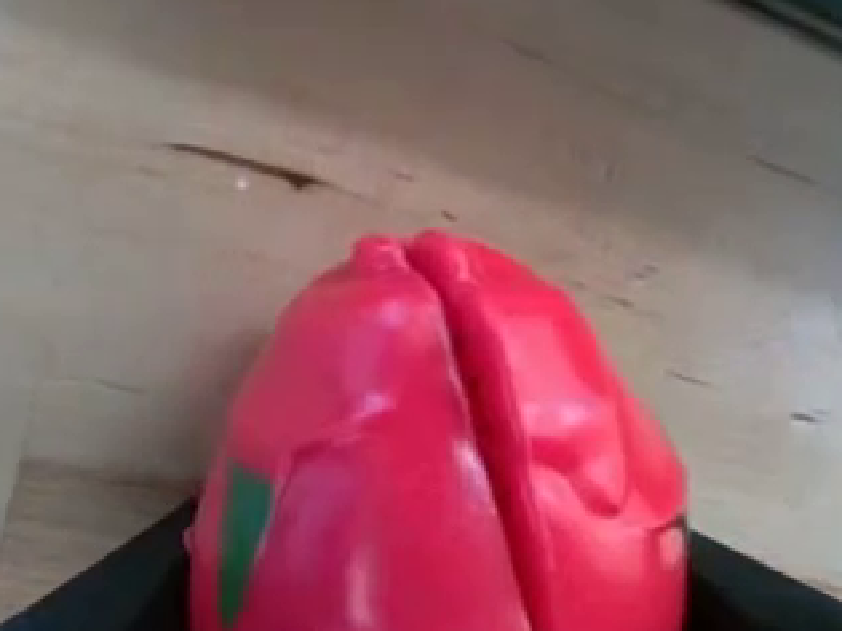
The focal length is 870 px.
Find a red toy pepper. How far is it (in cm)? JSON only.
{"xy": [434, 538], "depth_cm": 7.1}
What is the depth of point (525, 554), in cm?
7.1
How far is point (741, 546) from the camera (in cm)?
11.4
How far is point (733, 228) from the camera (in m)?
0.090
